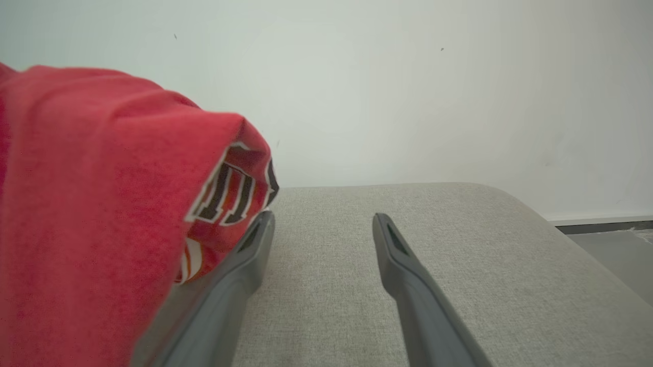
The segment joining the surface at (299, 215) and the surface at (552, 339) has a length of twenty-seven centimetres.
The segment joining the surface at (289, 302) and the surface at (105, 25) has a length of sixty-nine centimetres.
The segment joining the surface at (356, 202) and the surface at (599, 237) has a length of eighty-nine centimetres.
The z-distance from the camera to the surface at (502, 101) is fifty-seven centimetres.
